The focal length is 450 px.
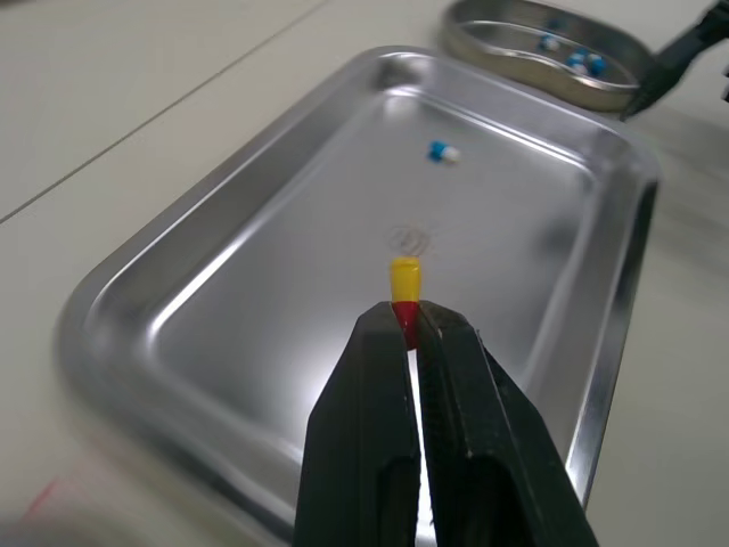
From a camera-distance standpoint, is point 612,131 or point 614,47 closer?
point 612,131

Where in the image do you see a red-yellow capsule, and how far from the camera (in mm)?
(404, 279), 99 mm

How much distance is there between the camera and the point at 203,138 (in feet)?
0.893

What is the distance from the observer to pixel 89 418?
0.168 m

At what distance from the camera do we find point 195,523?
0.488 ft

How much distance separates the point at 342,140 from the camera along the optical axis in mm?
290

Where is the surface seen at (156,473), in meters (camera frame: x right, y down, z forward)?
(-0.075, 0.070, 0.157)

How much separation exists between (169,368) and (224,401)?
28 mm

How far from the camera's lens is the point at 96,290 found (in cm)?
17.7

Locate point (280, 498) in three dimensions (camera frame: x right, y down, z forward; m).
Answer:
(-0.031, 0.078, 0.155)

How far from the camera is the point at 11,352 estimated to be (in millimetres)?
180

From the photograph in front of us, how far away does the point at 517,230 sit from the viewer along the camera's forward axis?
0.850 feet

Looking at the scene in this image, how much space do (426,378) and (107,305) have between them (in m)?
0.151

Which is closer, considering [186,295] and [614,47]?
[186,295]

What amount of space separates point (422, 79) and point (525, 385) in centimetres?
22.6

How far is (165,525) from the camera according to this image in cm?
14.8

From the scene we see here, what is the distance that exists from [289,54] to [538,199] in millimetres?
216

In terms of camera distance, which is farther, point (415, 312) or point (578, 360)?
point (578, 360)
